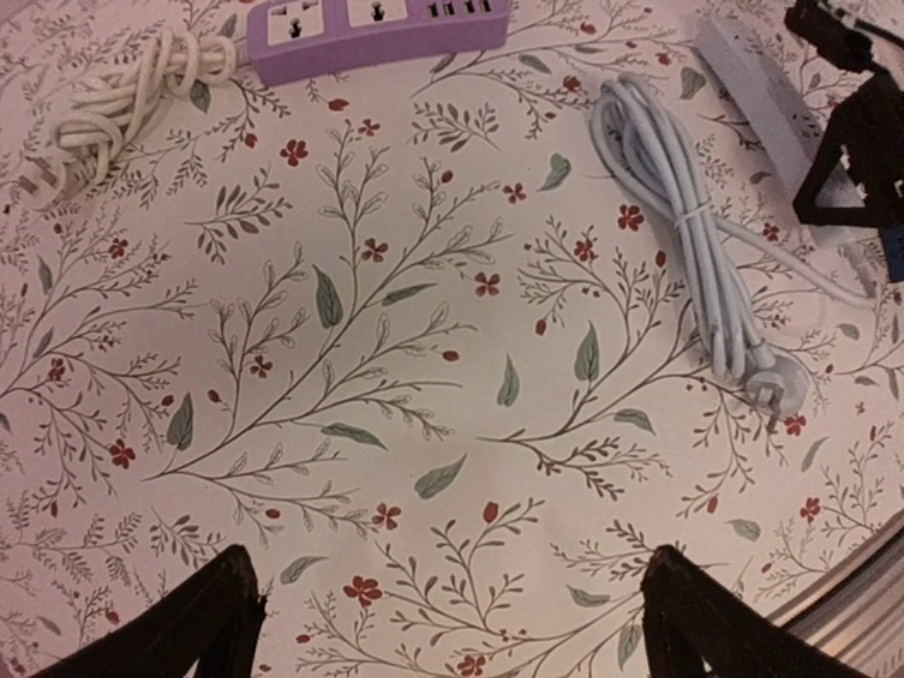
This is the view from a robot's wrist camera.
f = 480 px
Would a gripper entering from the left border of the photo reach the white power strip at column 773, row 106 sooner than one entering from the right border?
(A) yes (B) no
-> B
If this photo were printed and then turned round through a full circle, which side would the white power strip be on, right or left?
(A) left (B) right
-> B
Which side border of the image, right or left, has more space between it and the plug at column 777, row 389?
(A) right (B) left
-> B
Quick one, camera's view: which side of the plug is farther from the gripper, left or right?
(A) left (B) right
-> B
